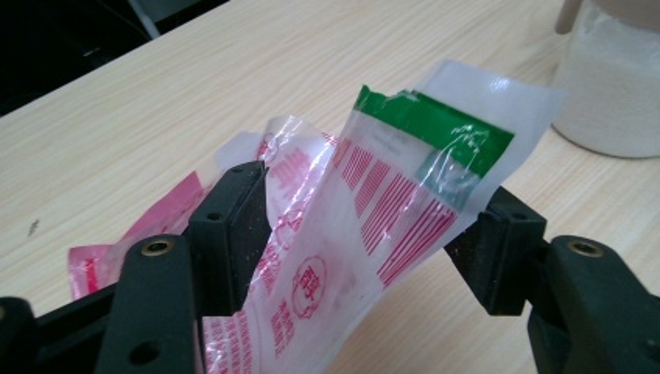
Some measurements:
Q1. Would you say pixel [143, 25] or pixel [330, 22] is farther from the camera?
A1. pixel [143, 25]

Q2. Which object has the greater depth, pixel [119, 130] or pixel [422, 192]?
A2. pixel [119, 130]

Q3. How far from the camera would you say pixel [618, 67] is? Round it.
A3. 6 inches

